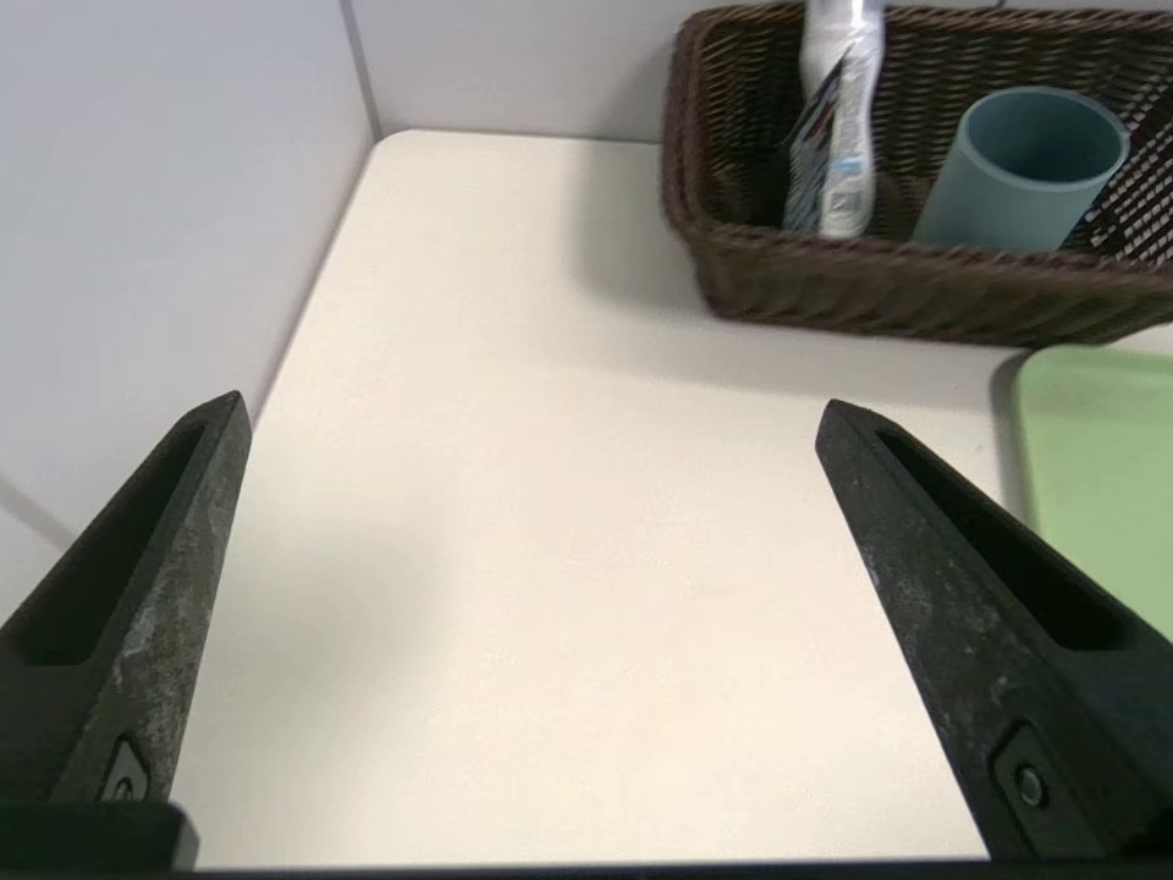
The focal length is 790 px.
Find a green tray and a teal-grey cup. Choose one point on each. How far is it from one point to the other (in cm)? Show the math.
Green tray: pixel (1140, 423), depth ≈ 42.1 cm
Teal-grey cup: pixel (1042, 144), depth ≈ 40.6 cm
Difference across the image ≈ 15.8 cm
Depth difference = 42.1 - 40.6 = 1.5 cm
Straight-line distance = √(difference across the image² + depth difference²) = √(15.8² + 1.5²) = 15.9 cm
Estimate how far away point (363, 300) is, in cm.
53.1
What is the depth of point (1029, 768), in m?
0.08
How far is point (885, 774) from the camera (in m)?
0.35
